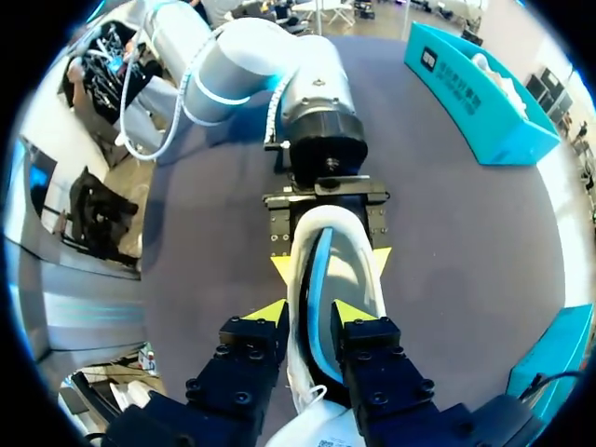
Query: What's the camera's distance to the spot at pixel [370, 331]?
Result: 7.6 cm.
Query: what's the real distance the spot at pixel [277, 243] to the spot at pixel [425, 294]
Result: 18.9 cm.
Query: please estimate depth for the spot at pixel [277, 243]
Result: 19.2 cm.
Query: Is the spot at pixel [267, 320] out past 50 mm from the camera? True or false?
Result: True.
